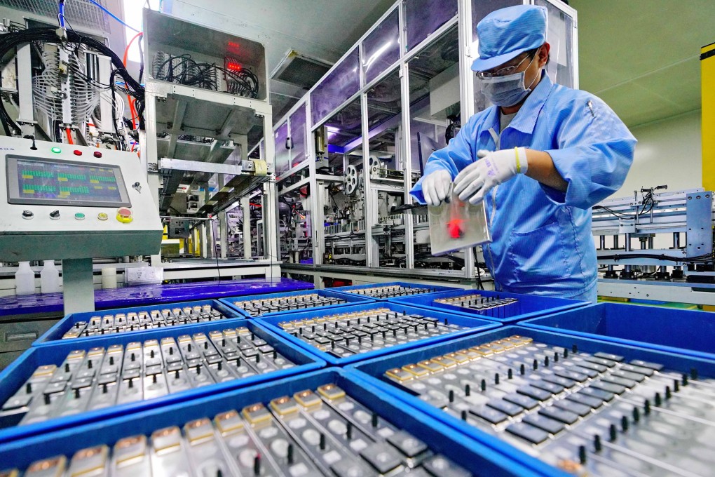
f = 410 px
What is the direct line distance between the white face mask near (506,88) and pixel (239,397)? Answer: Approximately 104.4 cm.
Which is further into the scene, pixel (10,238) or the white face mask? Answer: The white face mask.
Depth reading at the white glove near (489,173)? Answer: Approximately 100.1 cm.
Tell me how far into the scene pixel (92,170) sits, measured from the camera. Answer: Approximately 108.4 cm.
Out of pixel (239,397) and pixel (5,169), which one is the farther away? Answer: Pixel (5,169).
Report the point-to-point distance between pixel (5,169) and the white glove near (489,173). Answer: Approximately 115.4 cm.
